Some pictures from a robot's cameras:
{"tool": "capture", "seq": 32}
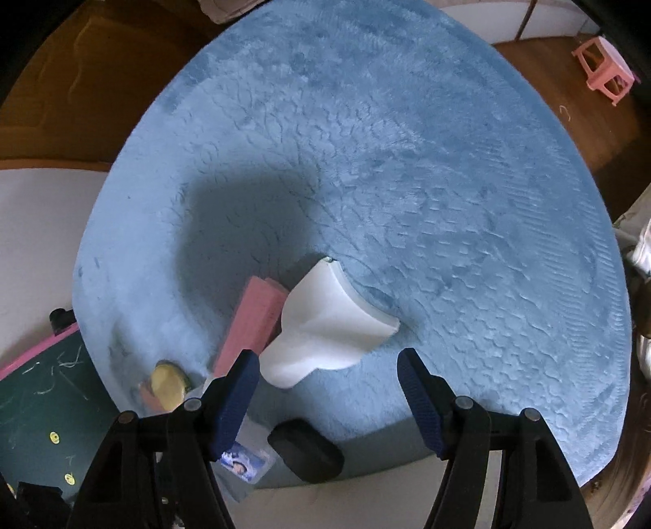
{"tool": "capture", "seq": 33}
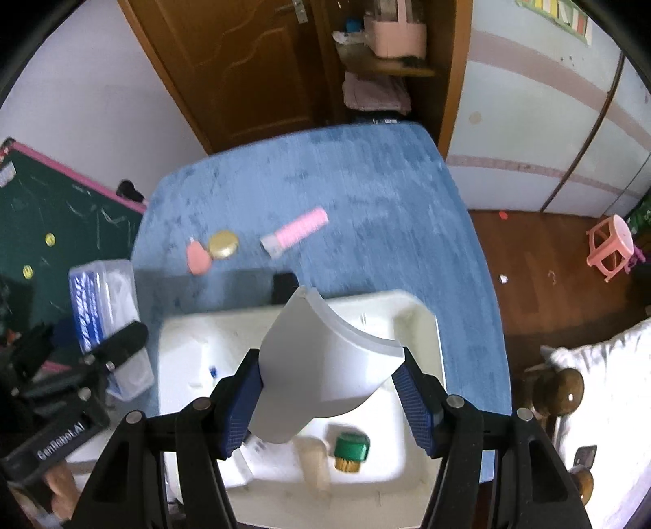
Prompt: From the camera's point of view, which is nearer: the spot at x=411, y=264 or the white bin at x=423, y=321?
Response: The white bin at x=423, y=321.

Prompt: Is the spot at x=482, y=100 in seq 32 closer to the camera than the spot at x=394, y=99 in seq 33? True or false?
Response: True.

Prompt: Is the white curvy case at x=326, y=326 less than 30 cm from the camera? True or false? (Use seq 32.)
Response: True.

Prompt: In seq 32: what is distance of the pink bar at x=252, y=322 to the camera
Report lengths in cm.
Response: Roughly 13.7 cm.

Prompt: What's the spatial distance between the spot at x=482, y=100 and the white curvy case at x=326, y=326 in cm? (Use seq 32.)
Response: Roughly 16.2 cm.

